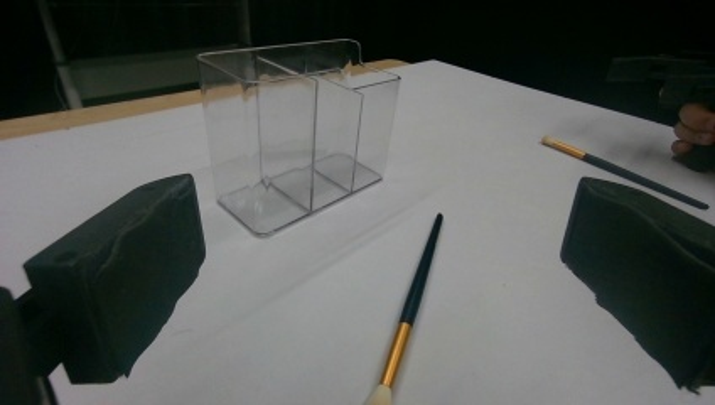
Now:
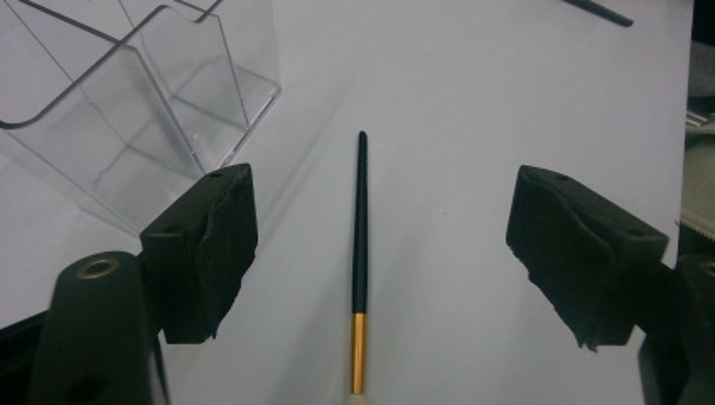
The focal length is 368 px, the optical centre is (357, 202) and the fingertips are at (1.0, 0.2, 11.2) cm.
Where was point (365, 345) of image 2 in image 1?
[405, 347]
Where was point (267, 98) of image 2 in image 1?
[371, 181]
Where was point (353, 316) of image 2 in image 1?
[399, 324]
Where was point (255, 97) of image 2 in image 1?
[363, 177]
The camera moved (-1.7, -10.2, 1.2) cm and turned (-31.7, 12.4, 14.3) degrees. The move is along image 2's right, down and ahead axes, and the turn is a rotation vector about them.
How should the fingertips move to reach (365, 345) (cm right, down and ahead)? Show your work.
Same point in image 1: (405, 347)
Lens distortion: small
With the camera's turn undone = (405, 347) rotated by (31.7, -12.4, -14.3) degrees = (331, 131)
Parallax in y = 131 - 345 = -214 px
Pixels from centre = 131 - 202 = -71 px
Depth = (focal length · move down - pixels from centre · move ahead) / parallax = (368 · (-10.2) - (-71) · 1.2) / (-214) = (-3753.6 - (-85.2)) / (-214) = -3668.4 / (-214) = 17.1 cm
Right of the camera = (x - centre x) · depth / focal length = (365 - 357) · 17.1 / 368 = 0.4 cm
Down from the camera = (y - centre y) · depth / focal length = (345 - 202) · 17.1 / 368 = 6.6 cm
From the fingertips = (right, down, depth) - fingertips = (0.4, 6.6, 17.1) - (1.0, 0.2, 11.2) = (-0.6, 6.4, 5.9) cm
Between the fingers? no
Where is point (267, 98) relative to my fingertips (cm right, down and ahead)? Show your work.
Same point in image 1: (371, 181)
Lens distortion: small
With the camera's turn undone = (371, 181) rotated by (31.7, -12.4, -14.3) degrees = (246, -49)
Parallax in y = -49 - 98 = -147 px
Pixels from centre = -49 - 202 = -251 px
Depth = (focal length · move down - pixels from centre · move ahead) / parallax = (368 · (-10.2) - (-251) · 1.2) / (-147) = (-3753.6 - (-301.2)) / (-147) = -3452.4 / (-147) = 23.5 cm
Right of the camera = (x - centre x) · depth / focal length = (267 - 357) · 23.5 / 368 = -5.7 cm
Down from the camera = (y - centre y) · depth / focal length = (98 - 202) · 23.5 / 368 = -6.6 cm
From the fingertips = (right, down, depth) - fingertips = (-5.7, -6.6, 23.5) - (1.0, 0.2, 11.2) = (-6.7, -6.8, 12.3) cm
Between the fingers? no
